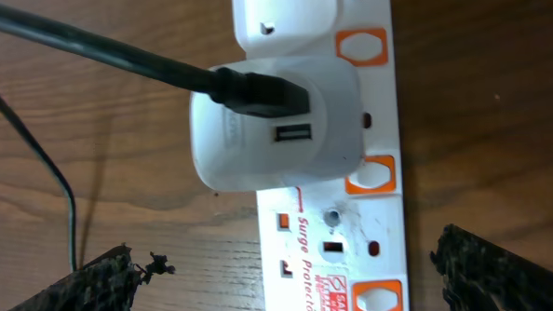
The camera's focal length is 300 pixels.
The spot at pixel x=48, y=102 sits 0.231 metres from the camera.
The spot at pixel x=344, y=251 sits 0.135 metres from the camera.
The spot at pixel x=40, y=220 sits 0.240 metres from the camera.
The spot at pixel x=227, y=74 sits 0.069 metres from the camera.
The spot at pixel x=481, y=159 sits 0.138 metres from the camera.
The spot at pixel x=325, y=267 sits 0.139 metres from the camera.
